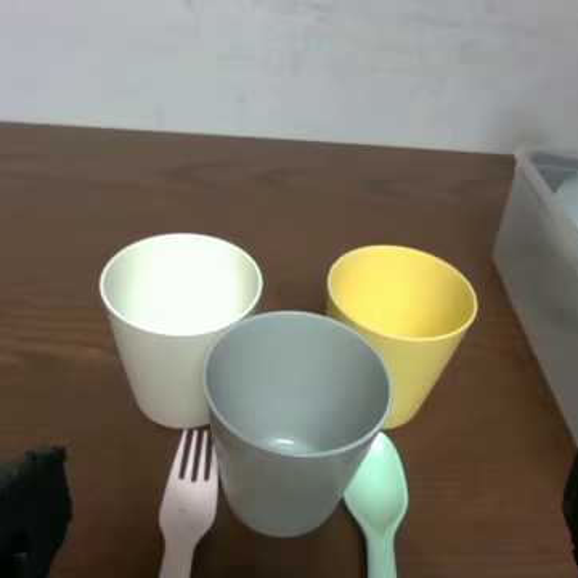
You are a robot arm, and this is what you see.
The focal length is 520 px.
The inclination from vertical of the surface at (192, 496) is 89°.
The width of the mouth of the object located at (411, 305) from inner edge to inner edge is 6.9cm.
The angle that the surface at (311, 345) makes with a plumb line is 11°.
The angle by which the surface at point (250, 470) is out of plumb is 7°.
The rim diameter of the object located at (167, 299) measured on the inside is 7.0cm.
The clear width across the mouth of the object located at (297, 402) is 6.8cm.
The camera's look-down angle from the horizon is 38°.
